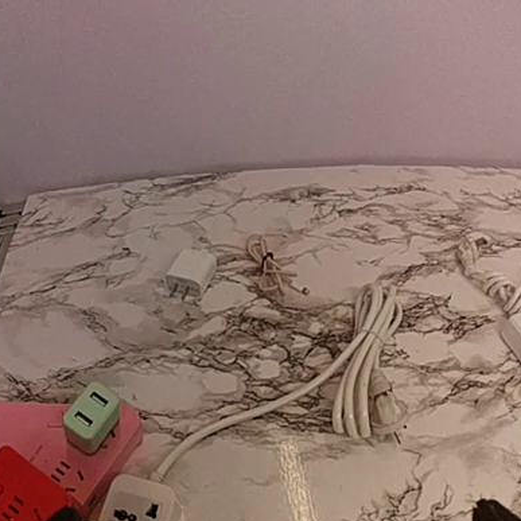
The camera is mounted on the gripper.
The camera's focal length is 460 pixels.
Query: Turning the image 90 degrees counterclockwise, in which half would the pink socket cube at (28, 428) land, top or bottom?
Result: bottom
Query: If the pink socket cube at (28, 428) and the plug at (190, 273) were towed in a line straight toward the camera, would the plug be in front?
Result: no
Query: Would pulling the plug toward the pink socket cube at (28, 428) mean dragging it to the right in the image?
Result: no
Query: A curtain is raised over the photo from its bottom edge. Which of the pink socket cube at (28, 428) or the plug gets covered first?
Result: the pink socket cube
